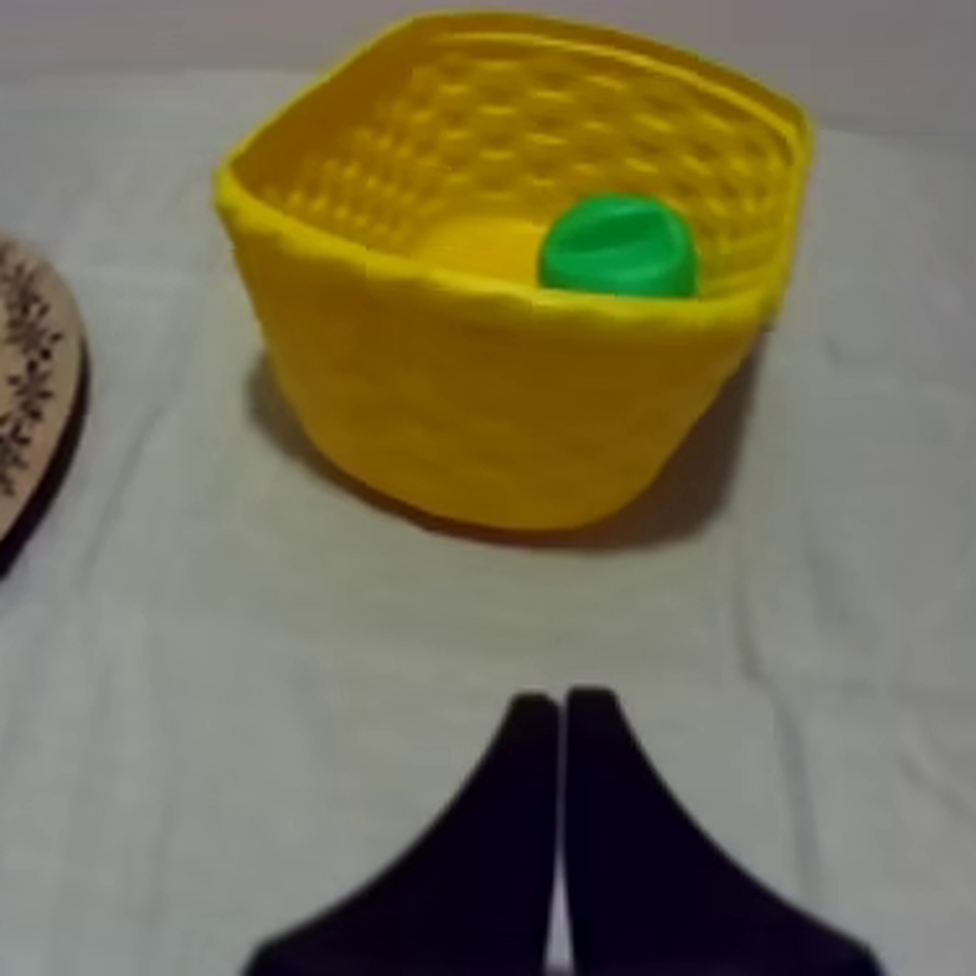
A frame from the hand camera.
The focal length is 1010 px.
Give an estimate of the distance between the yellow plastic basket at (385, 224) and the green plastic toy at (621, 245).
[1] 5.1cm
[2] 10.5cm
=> [2]
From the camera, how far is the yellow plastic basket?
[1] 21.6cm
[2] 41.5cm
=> [2]
